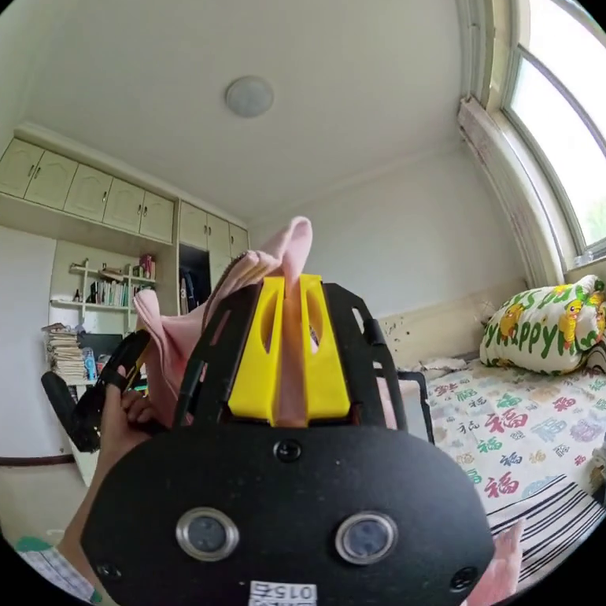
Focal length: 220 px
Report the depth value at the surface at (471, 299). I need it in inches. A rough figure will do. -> roughly 82 in
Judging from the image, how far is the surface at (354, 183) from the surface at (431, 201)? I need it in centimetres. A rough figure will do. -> roughly 107 cm
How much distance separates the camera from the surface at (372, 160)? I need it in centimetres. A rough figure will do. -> roughly 242 cm
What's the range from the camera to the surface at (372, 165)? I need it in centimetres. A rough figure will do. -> roughly 253 cm
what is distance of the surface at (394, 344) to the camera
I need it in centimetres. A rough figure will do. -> roughly 236 cm
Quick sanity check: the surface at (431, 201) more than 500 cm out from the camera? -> no
